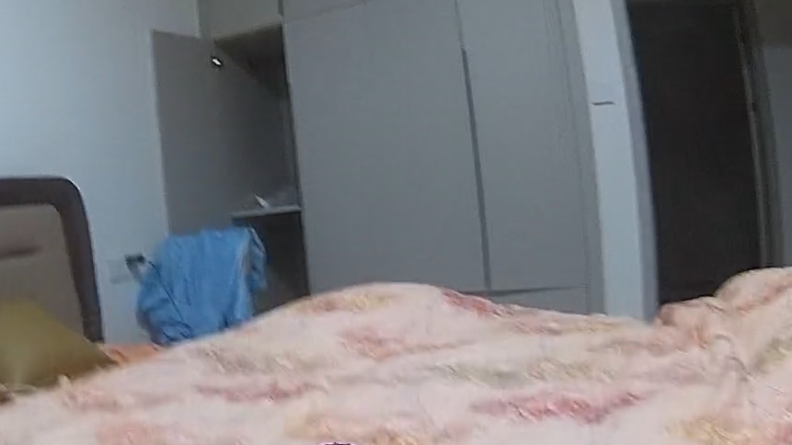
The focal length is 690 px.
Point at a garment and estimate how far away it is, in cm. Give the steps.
Pixel: (198, 287)
Edges: (138, 295), (265, 273)
Size in the image = sqrt((265 - 138)^2 + (295 - 273)^2) = 129 px
True size: about 54.5 cm
Distance = focal length * true size / size in the image = 690 * 54.5 / 129 = 291.5 cm
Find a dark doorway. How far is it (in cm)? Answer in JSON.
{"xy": [688, 38], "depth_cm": 353.0}
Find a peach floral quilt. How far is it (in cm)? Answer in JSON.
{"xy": [754, 437], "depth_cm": 63.4}
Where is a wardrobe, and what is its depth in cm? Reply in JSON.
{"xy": [422, 80], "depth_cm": 280.4}
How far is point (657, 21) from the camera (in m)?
3.58
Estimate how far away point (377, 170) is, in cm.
295.4
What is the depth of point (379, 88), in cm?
289.8
